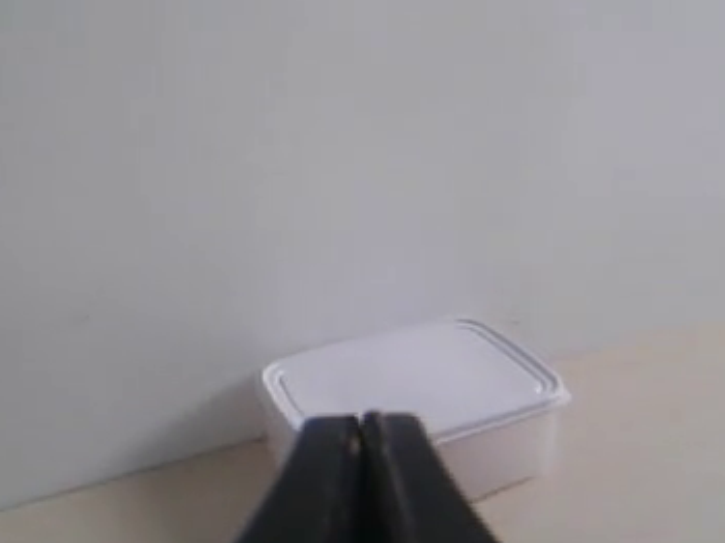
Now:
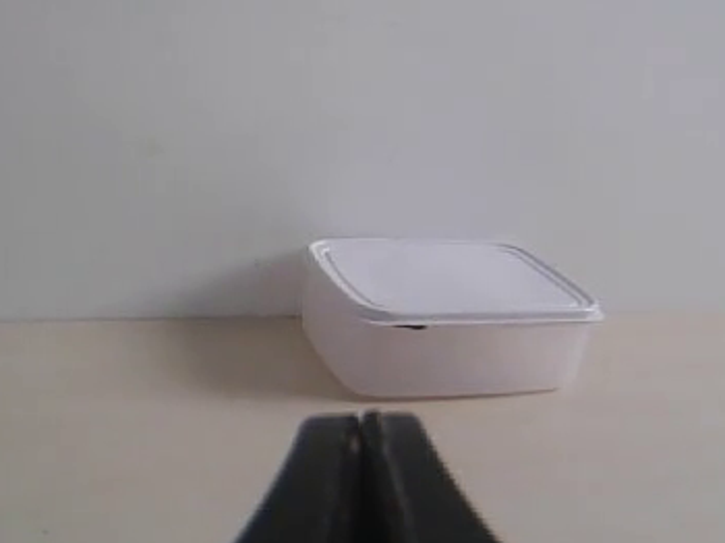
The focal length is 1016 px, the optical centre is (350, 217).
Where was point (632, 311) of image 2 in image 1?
[603, 346]
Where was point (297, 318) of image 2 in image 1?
[263, 440]
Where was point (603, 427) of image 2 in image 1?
[588, 517]
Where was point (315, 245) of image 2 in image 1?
[268, 371]
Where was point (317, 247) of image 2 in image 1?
[270, 373]
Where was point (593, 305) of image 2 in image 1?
[558, 388]
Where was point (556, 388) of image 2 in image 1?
[535, 474]
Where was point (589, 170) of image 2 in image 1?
[534, 227]
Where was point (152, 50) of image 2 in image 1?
[54, 225]
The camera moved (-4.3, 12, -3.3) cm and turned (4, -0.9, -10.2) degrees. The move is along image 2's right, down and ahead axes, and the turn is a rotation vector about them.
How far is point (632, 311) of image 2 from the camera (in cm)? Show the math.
In image 1: (603, 346)
Lens distortion: small
Corrected for the turn = (603, 346) rotated by (-4, 0.9, 10.2) degrees = (590, 464)
Shift in y = 464 - 311 = 153 px
Pixels from centre = 464 - 217 = 247 px
Depth = (focal length * move down - pixels from centre * move ahead) / shift = (1016 * 12 - 247 * (-3.3)) / 153 = (12192 - (-815.1)) / 153 = 13007.1 / 153 = 85.0 cm
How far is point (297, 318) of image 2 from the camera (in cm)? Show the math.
In image 1: (263, 440)
Lens distortion: small
Corrected for the turn = (263, 440) rotated by (-4, 0.9, 10.2) degrees = (233, 497)
Shift in y = 497 - 318 = 179 px
Pixels from centre = 497 - 217 = 280 px
Depth = (focal length * move down - pixels from centre * move ahead) / shift = (1016 * 12 - 280 * (-3.3)) / 179 = (12192 - (-924)) / 179 = 13116 / 179 = 73.3 cm
